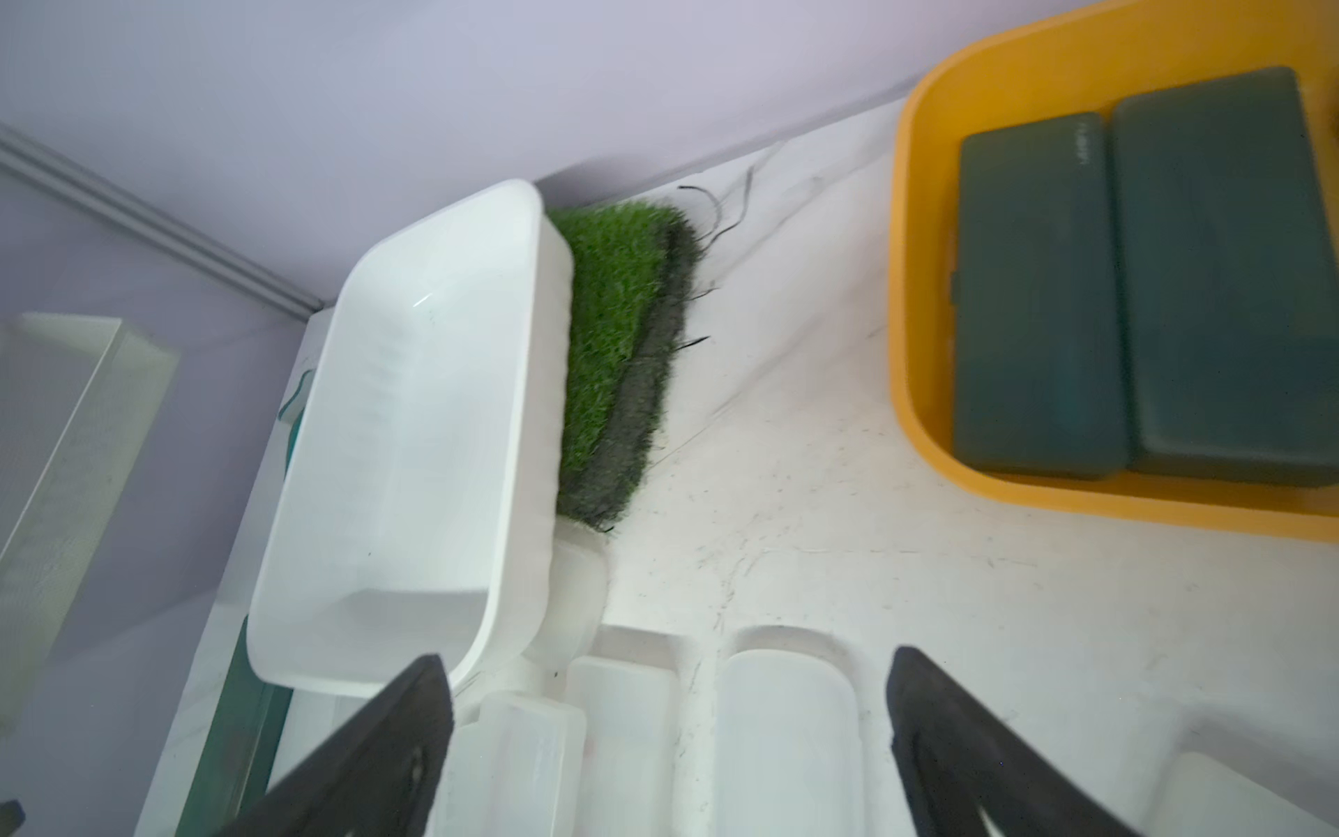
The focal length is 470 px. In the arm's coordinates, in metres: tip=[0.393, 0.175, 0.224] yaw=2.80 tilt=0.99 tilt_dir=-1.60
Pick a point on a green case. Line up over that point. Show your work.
Green case: pixel (1039, 376)
Going straight down, the gripper lands at: (819, 666)
Gap right in the image ≈ 0.129 m
Gap up in the image ≈ 0.122 m
Image right, in the arm's axes = (cos(yaw), sin(yaw)) = (cos(2.80), sin(2.80)) = (-0.942, 0.335)
Image up, in the arm's axes = (-sin(yaw), cos(yaw)) = (-0.335, -0.942)
Move = gap right × image right + gap up × image up = 0.129 × (-0.942, 0.335) + 0.122 × (-0.335, -0.942) = (-0.162, -0.072) m
Goal = tip + move = (0.393, 0.175) + (-0.162, -0.072) = (0.231, 0.103) m
Distance to move = √((-0.162)² + (-0.072)²) = 0.177 m
Lined up to begin with (within 0.02 m)? 0.177 ≥ 0.02, so no
